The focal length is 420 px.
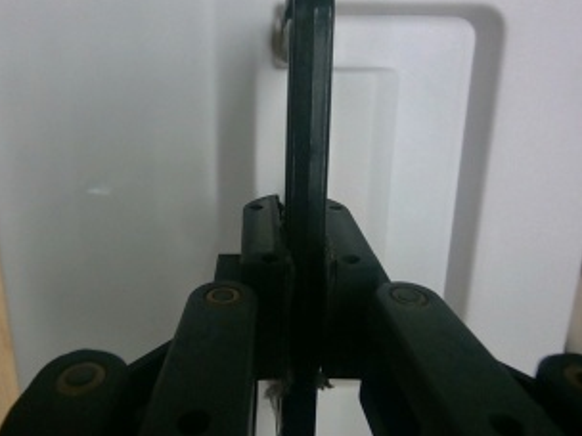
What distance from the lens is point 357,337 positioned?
8.2cm

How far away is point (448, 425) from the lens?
5.1cm

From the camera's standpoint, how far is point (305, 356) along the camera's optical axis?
8.6 centimetres

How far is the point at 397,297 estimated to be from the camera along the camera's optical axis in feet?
0.25

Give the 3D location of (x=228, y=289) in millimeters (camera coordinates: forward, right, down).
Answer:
(76, -12, 13)

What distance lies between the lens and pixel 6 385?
0.931 feet

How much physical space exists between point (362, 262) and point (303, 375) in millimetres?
27

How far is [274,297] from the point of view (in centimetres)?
8.0

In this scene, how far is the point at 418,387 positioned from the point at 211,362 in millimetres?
29

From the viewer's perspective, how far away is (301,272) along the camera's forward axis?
0.09 m

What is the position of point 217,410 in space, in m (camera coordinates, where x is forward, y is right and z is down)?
(0.051, -0.009, 0.024)

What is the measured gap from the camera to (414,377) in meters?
0.06

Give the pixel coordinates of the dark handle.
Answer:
(309,111)

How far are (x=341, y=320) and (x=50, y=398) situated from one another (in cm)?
5.1
